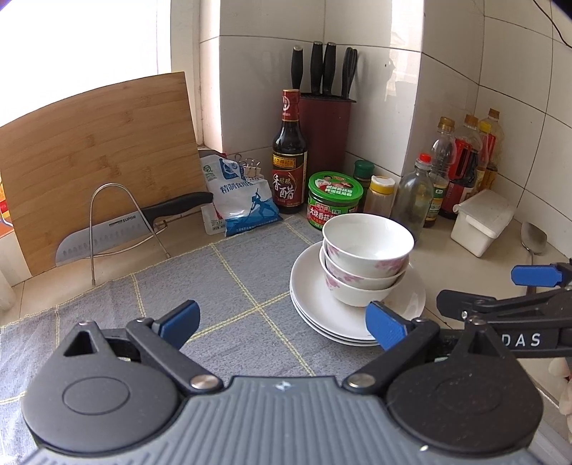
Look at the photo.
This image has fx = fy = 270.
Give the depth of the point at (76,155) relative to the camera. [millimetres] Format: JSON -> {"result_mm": 309}
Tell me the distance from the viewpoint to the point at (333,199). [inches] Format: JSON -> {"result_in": 17.9}
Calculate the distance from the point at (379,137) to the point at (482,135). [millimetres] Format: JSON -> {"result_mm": 317}
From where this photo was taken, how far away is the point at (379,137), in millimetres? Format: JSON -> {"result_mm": 490}
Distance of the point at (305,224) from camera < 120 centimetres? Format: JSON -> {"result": true}
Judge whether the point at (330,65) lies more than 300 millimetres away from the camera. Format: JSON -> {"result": true}
